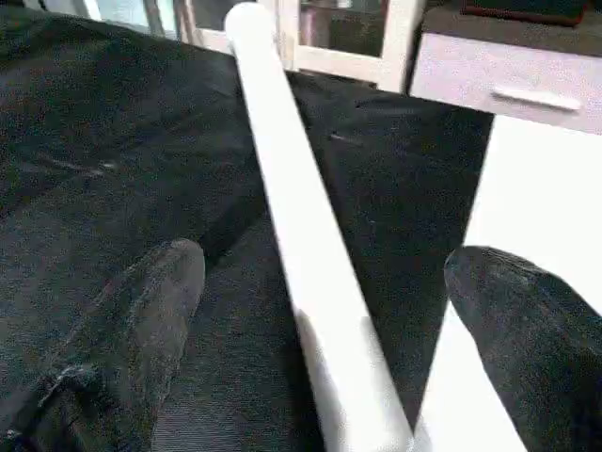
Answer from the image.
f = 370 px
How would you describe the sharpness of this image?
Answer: Somewhat blurry and grainy
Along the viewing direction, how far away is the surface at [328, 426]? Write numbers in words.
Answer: one hundred twenty-eight millimetres
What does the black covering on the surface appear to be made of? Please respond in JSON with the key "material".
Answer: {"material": "fabric"}
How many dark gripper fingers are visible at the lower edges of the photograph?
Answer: There are two dark gripper fingers visible.
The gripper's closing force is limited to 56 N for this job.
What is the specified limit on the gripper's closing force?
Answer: 56 N
